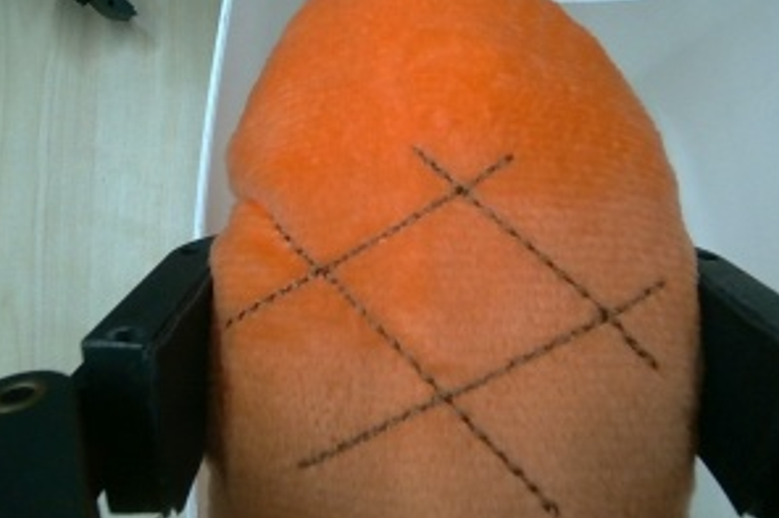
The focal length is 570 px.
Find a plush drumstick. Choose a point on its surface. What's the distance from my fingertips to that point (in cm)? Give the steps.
Where the fingertips would meet: pixel (425, 259), depth ≈ 11.2 cm
Plush drumstick: pixel (456, 214), depth ≈ 7.0 cm
Forward = object depth − fingertip depth = 7.0 − 11.2 = -4.2 cm
Right of the fingertips ≈ 0.0 cm
Down from the fingertips ≈ -0.8 cm
Total distance = √(forward² + right² + down²) = √((-4.2)² + 0.0² + (-0.8)²) = 4.3 cm
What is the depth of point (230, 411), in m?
0.075
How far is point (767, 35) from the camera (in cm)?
21.3
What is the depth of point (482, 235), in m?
0.069
